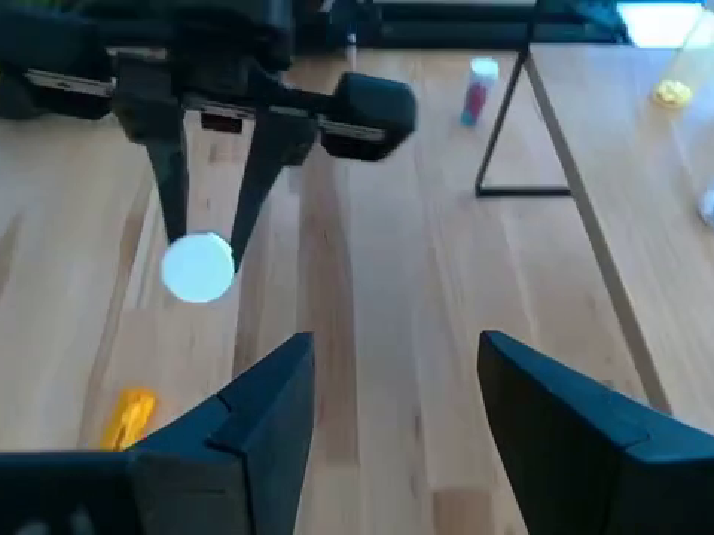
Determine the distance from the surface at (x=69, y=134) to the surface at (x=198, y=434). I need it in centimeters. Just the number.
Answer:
49.5
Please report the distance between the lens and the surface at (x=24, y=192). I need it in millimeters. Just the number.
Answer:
419
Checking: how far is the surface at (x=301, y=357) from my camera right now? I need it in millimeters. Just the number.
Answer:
90
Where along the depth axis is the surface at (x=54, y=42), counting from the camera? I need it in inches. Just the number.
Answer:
7.6
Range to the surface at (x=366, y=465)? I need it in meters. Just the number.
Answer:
0.308
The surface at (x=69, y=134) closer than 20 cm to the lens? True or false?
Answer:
false
